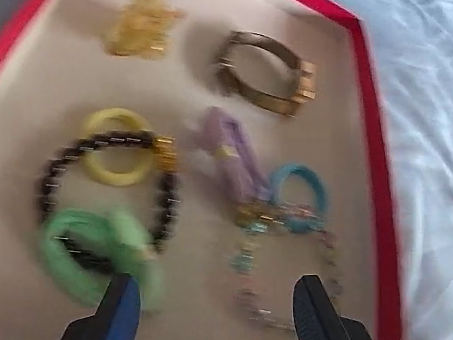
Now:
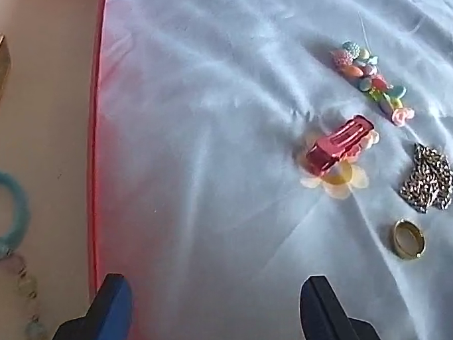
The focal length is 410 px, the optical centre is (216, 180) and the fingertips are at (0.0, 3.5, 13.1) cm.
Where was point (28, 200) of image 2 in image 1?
[326, 195]
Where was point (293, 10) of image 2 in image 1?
out of view
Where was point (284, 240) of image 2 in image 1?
out of view
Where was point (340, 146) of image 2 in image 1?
out of view
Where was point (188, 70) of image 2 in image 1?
[405, 134]
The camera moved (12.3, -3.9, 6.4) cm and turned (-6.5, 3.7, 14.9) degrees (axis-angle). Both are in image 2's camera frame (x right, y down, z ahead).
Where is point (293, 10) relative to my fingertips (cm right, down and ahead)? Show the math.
In image 1: out of view, so can't triangulate
Depth by eye ≈ 27.9 cm
Right of the camera ≈ 5.7 cm
Down from the camera ≈ -12.5 cm
Offset = (right, down, depth) - fingertips = (5.7, -12.5, 27.9) - (0.0, 3.5, 13.1) = (5.7, -16.0, 14.8) cm
Between the fingers? no
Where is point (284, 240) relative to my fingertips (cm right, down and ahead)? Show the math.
In image 1: out of view, so can't triangulate
Depth by eye ≈ 18.4 cm
Right of the camera = (x - centre x) · depth / focal length = (284 - 216) · 18.4 / 410 = 3.1 cm
Down from the camera = (y - centre y) · depth / focal length = (240 - 180) · 18.4 / 410 = 2.7 cm
Offset = (right, down, depth) - fingertips = (3.1, 2.7, 18.4) - (0.0, 3.5, 13.1) = (3.1, -0.8, 5.3) cm
Between the fingers? no
